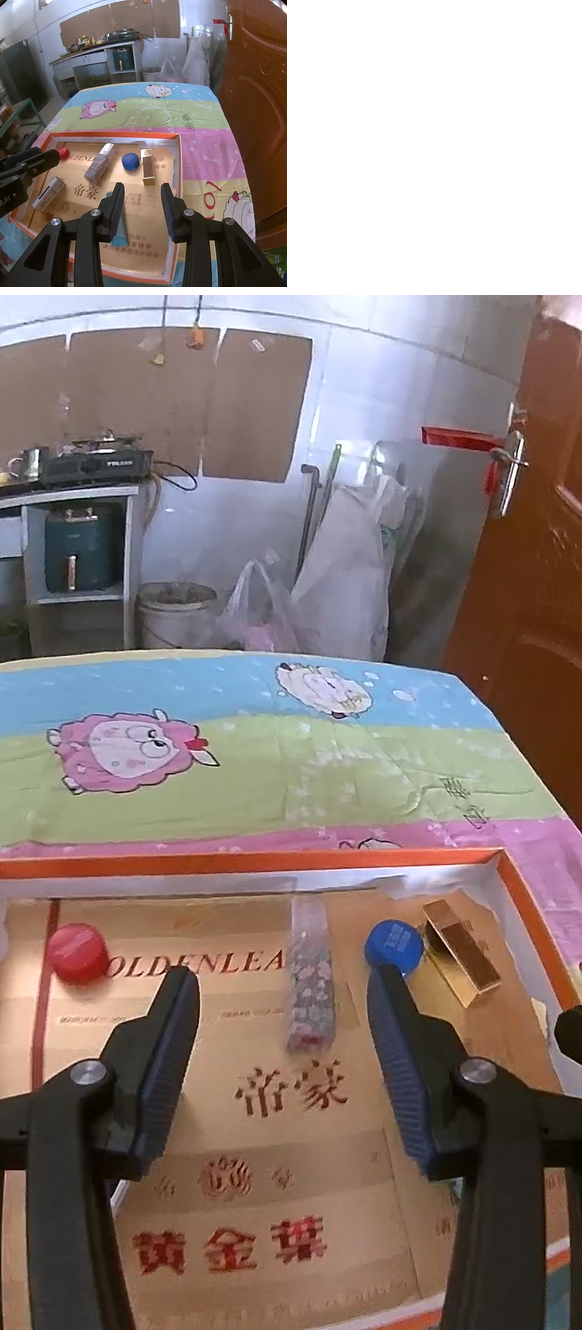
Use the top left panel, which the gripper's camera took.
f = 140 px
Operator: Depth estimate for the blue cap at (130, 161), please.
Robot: 8.7 inches
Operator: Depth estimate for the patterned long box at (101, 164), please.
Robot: 8.4 inches
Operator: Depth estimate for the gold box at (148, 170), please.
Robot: 7.8 inches
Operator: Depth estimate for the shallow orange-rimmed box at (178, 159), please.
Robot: 8.2 inches
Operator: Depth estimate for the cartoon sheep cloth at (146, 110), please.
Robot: 13.6 inches
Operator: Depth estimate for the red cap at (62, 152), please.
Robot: 10.0 inches
